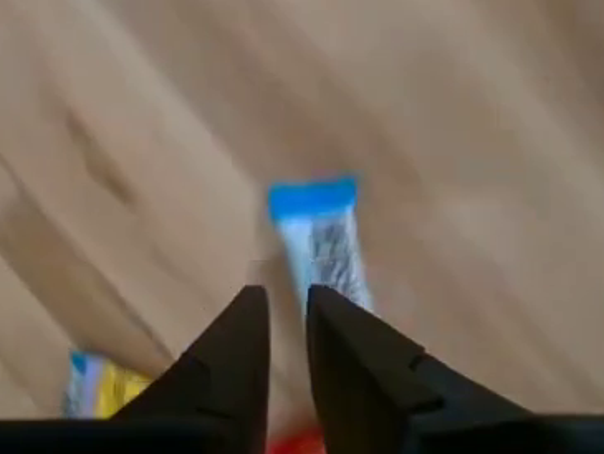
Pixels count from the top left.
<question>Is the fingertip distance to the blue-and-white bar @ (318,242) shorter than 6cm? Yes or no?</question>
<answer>No.</answer>
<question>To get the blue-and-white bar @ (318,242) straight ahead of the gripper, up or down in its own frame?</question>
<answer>Down.</answer>
